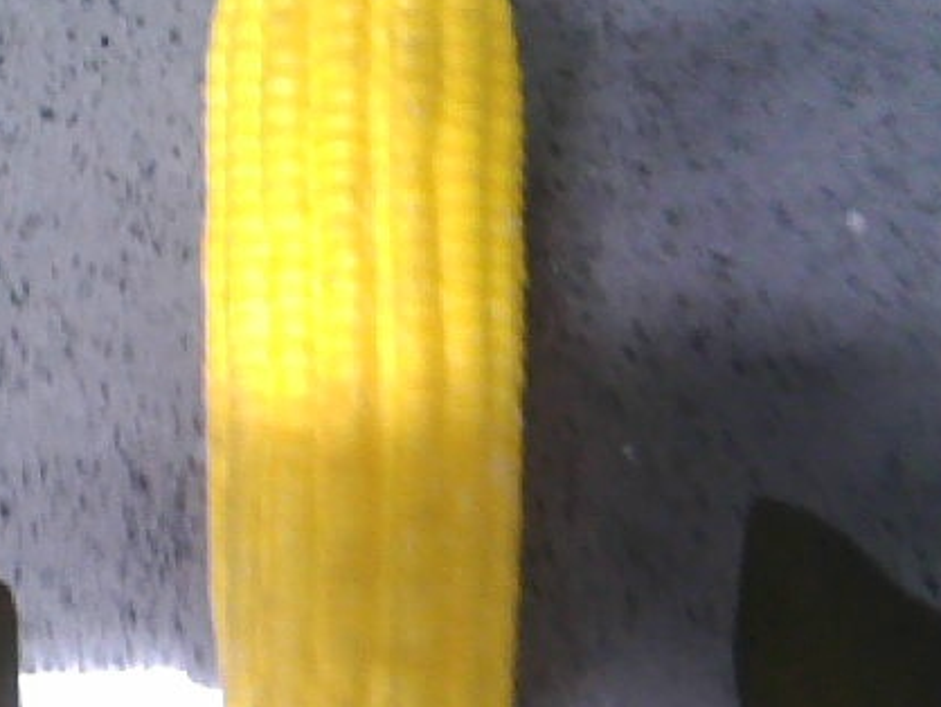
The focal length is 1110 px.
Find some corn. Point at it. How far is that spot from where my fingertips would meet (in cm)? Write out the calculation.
Where the fingertips would meet: pixel (392, 629), depth ≈ 11.7 cm
Corn: pixel (363, 82), depth ≈ 16.1 cm
Forward = object depth - fingertip depth = 16.1 - 11.7 = 4.4 cm
Right of the fingertips ≈ -0.3 cm
Down from the fingertips ≈ -6.7 cm
Distance = √(forward² + right² + down²) = √(4.4² + (-0.3)² + (-6.7)²) = 8.0 cm
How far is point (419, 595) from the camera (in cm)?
15.5
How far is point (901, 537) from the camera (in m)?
0.195
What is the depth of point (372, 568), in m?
0.155
